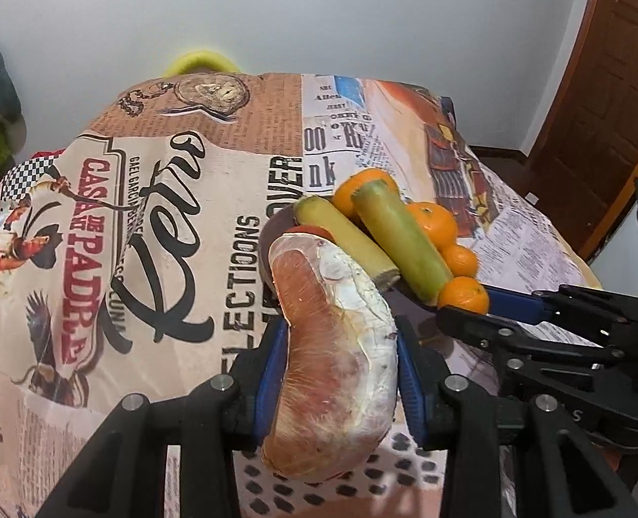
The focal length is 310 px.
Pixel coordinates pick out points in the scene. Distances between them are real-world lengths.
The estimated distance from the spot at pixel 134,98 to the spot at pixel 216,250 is 32.0 centimeters.
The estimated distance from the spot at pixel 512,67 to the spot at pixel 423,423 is 199.5 centimeters.
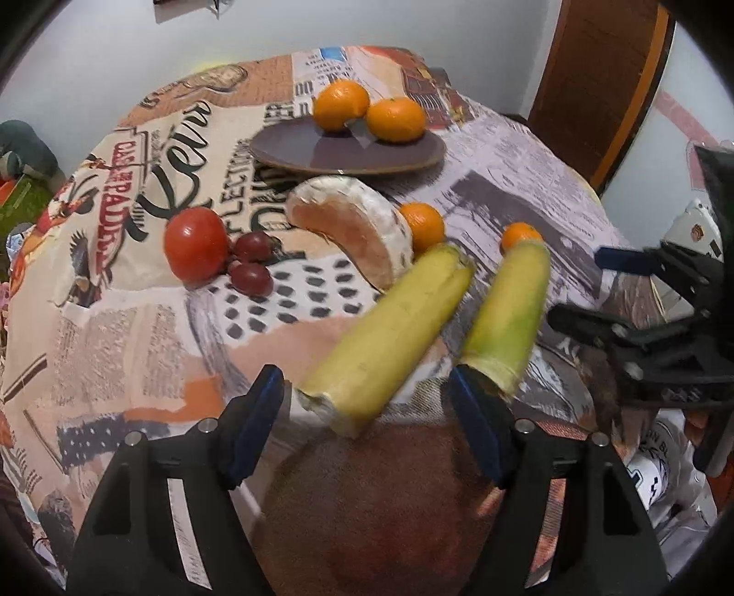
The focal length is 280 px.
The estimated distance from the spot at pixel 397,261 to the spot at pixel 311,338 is 6.2 centimeters.
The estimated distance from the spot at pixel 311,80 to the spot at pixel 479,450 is 53.5 centimeters.
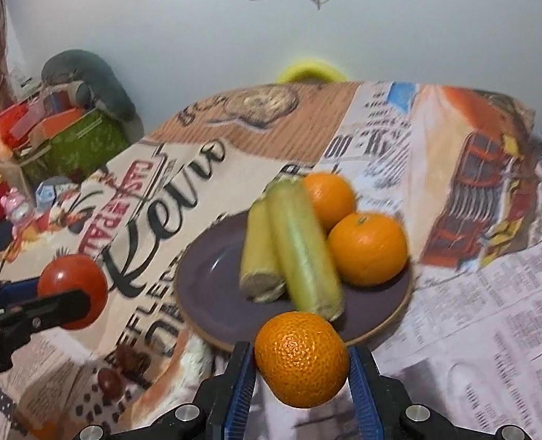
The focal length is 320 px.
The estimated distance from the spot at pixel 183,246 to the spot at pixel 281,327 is 24.0 centimeters.
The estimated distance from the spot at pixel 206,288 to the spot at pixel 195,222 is 12.7 centimeters.
